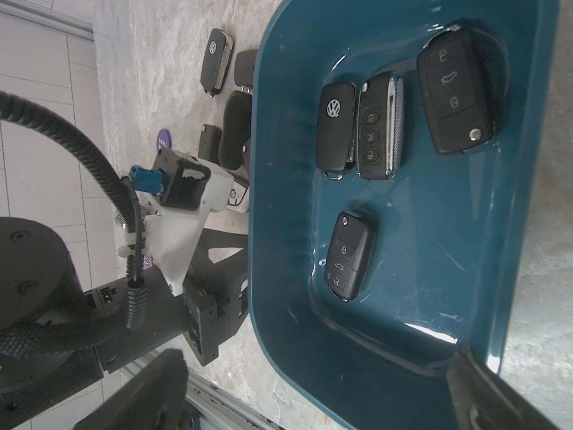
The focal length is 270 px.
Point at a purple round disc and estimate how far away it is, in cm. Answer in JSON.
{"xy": [164, 137], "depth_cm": 46.3}
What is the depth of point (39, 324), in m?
0.14
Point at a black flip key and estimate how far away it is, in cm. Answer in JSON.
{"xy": [338, 94], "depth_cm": 21.0}
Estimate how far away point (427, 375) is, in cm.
19.1
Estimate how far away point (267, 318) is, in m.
0.22
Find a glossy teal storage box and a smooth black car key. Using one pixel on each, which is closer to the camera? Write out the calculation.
Glossy teal storage box: pixel (363, 353), depth ≈ 21.8 cm
Smooth black car key: pixel (379, 125), depth ≈ 18.6 cm
Compare the depths: 18.6 < 21.8
Closer: smooth black car key
